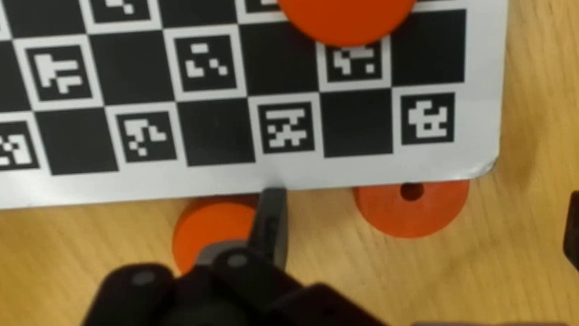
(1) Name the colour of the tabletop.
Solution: Light wood brown
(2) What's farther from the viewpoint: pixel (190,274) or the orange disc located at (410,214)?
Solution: The orange disc located at (410,214).
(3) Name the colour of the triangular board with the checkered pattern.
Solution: Black and white, but the board isn't triangular; its visible corner is squarish
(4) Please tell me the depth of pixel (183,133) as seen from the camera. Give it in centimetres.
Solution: 15.2 centimetres.
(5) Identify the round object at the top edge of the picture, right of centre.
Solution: An orange disc
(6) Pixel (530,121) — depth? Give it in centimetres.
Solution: 16.6 centimetres.
